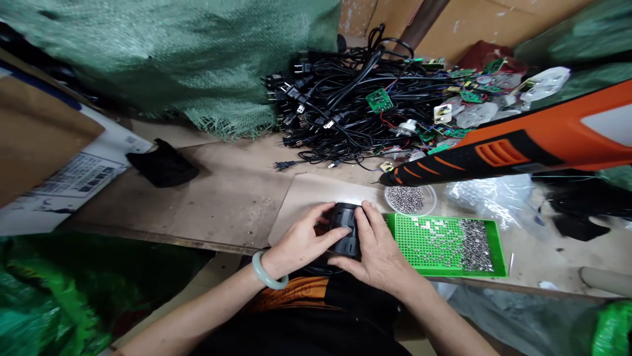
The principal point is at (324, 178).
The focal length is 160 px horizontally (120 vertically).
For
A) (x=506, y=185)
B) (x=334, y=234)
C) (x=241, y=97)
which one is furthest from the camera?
(x=506, y=185)

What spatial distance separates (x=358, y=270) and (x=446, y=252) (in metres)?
0.249

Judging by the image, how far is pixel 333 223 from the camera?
0.289 metres

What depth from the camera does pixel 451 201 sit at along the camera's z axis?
375 mm

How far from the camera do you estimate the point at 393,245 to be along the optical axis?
0.257 meters

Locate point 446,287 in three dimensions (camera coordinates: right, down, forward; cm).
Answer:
(48.7, 57.8, 62.5)

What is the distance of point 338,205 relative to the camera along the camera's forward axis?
301mm

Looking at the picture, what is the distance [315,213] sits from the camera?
0.267 meters

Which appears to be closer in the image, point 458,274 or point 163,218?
point 163,218

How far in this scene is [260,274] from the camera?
206 mm

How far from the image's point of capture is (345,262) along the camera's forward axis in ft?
0.782

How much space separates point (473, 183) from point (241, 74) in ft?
1.670

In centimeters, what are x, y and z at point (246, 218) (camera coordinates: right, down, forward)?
(-16.0, 10.7, 31.9)

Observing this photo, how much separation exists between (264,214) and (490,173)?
0.341 meters

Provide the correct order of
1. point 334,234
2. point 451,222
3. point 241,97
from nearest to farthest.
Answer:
1. point 334,234
2. point 241,97
3. point 451,222

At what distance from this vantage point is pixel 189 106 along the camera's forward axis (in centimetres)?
27.4

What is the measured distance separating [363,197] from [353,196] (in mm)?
26

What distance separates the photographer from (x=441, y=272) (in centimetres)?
33.2

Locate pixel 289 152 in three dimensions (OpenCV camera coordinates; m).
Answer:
(-0.085, -0.082, 0.373)

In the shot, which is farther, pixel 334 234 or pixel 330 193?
pixel 330 193

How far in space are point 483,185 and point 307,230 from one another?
371 mm

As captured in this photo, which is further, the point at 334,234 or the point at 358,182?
the point at 358,182

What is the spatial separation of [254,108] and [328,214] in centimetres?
31.1
